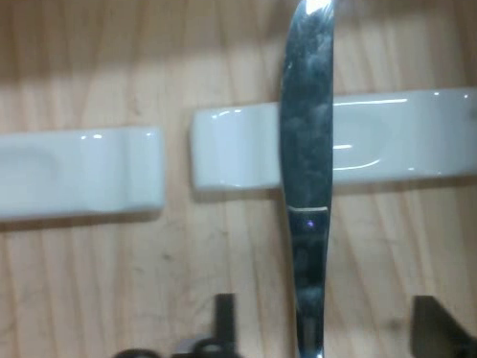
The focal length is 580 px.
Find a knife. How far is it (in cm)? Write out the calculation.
Pixel: (307, 130)
Endpoints: (284, 199), (331, 199)
Size in pixels = 331 - 284 = 47 px
Real size ≈ 1.8 cm
Depth = focal length * real size / size in pixels = 580 * 1.8 / 47 = 22.2 cm
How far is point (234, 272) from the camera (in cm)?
22.6
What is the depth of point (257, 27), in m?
0.231
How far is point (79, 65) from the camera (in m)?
0.234
